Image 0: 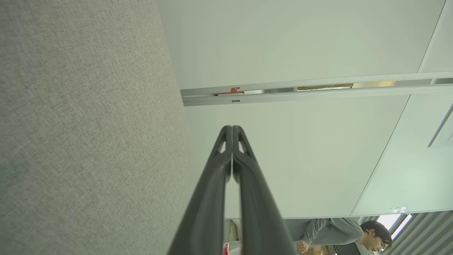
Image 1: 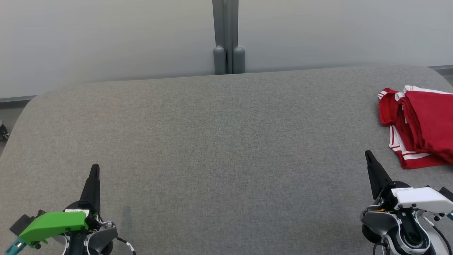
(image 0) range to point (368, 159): 33.9 inches
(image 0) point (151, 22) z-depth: 11.5 inches
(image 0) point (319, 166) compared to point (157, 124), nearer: Point (157, 124)
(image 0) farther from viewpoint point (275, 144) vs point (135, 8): Point (275, 144)
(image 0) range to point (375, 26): 22.9 inches
